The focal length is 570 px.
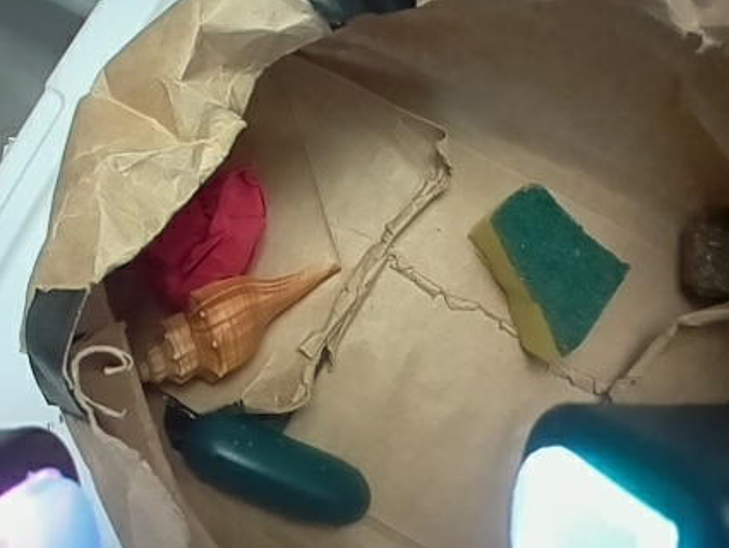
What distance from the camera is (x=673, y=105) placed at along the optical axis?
0.222 m

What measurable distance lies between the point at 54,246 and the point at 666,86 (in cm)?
21.6

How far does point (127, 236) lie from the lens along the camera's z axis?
0.392ft

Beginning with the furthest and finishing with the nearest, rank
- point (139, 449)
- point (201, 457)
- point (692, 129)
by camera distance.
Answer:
point (692, 129), point (201, 457), point (139, 449)

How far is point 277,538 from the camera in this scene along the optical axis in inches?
8.24

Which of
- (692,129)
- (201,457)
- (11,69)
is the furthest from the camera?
(11,69)

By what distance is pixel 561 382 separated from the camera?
239 mm

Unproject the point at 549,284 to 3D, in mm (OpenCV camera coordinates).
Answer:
(67, 4, 216)

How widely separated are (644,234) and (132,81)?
213 mm

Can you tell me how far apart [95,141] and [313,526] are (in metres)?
0.159

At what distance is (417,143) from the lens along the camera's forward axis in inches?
9.38

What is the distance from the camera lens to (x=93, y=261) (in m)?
0.112

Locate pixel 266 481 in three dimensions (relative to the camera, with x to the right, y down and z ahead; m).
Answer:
(-0.033, 0.073, 0.195)

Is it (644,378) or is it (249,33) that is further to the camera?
(644,378)

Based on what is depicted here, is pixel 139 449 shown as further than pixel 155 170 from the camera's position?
No

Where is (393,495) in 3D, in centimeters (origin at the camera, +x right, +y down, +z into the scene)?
(1.2, 8.7, 22.7)

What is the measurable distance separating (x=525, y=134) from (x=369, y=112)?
2.65 inches

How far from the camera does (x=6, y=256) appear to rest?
22.8 centimetres

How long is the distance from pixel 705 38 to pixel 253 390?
189 millimetres

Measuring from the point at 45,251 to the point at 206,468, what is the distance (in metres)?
0.105

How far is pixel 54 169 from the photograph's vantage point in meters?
0.235

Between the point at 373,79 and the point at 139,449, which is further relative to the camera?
the point at 373,79

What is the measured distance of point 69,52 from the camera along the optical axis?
0.244m
